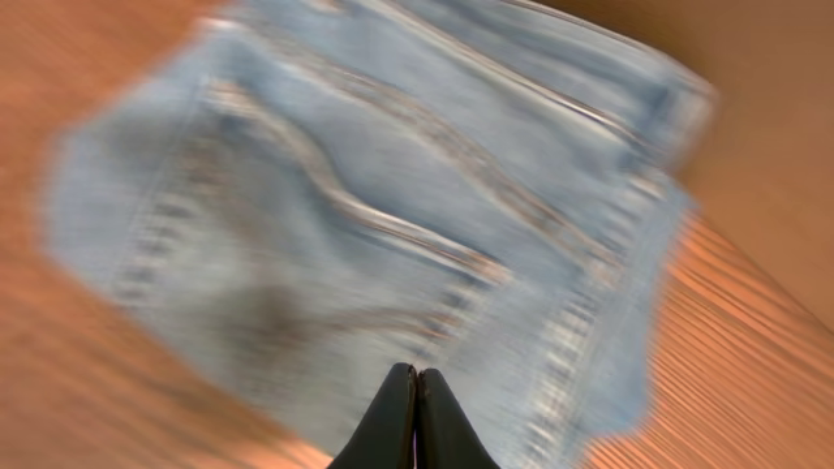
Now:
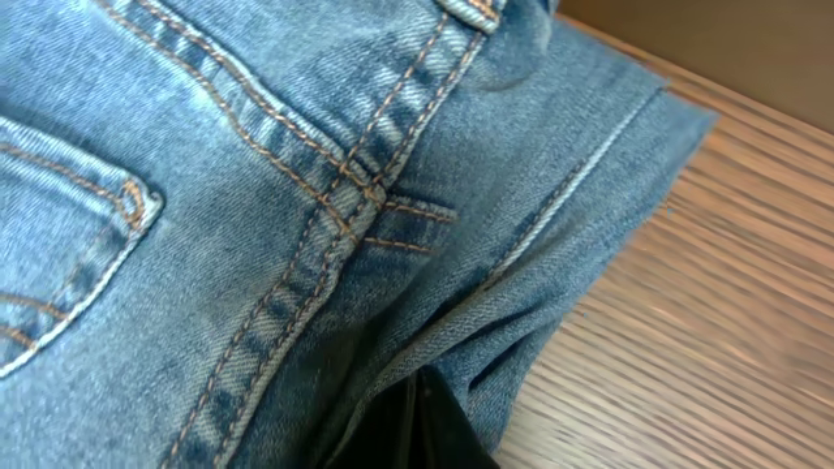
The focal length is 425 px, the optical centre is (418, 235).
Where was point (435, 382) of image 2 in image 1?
on the gripper
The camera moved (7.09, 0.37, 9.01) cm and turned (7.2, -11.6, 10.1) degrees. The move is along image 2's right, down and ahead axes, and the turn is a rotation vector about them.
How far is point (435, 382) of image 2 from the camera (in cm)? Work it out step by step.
Match in image 1: it moves with the camera, so can't triangulate
Depth ≈ 8.1 cm
